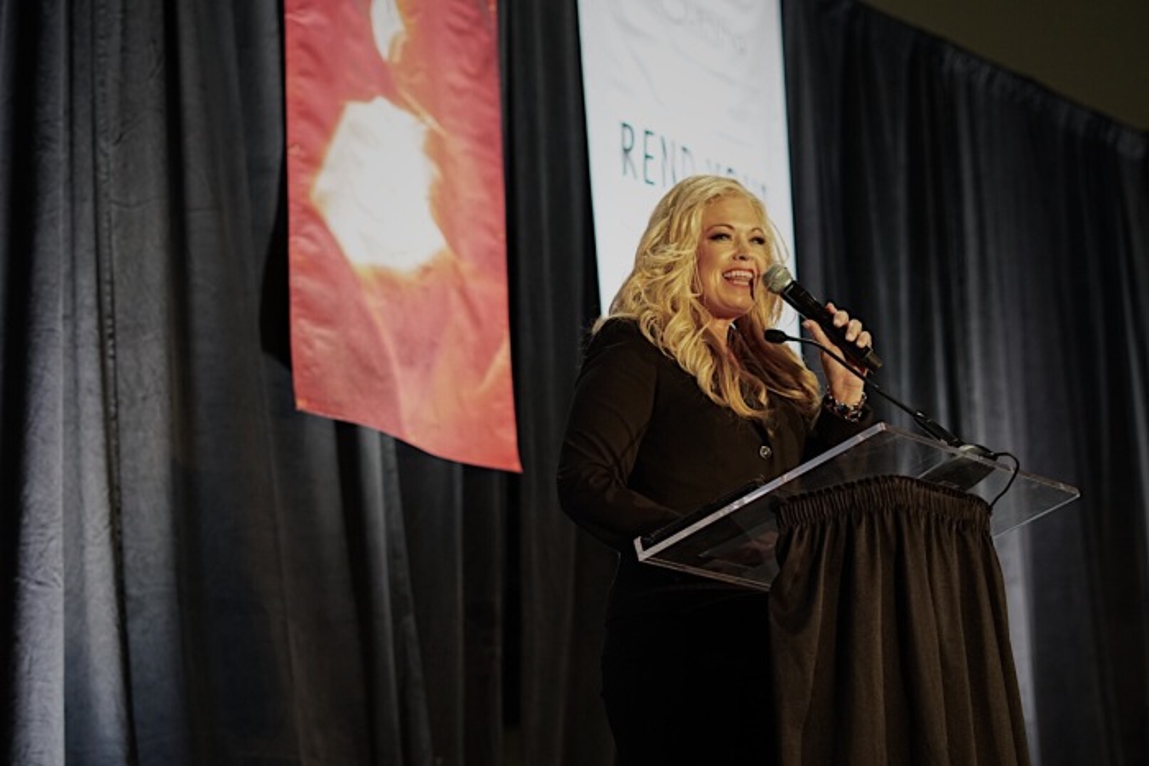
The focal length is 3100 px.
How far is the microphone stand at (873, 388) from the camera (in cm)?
462.6
